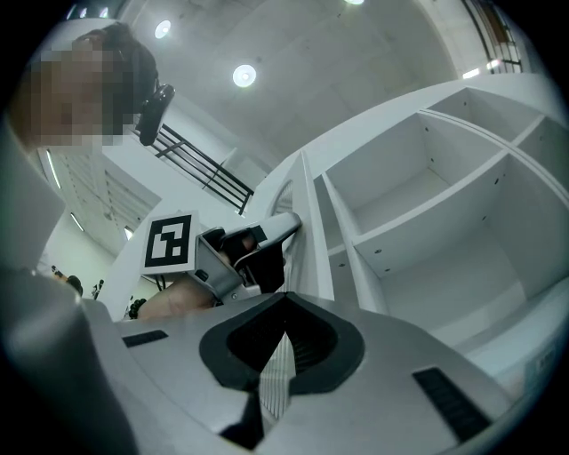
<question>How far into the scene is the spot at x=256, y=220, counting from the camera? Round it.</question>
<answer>144 centimetres</answer>
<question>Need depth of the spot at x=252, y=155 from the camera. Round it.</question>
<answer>318 centimetres</answer>
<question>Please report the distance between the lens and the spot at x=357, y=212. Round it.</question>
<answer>54 centimetres</answer>
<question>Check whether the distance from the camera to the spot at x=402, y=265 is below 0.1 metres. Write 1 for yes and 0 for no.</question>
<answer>0</answer>
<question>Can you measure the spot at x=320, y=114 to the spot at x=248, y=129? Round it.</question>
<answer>231 centimetres</answer>
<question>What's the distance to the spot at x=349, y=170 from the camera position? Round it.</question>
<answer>43 centimetres</answer>
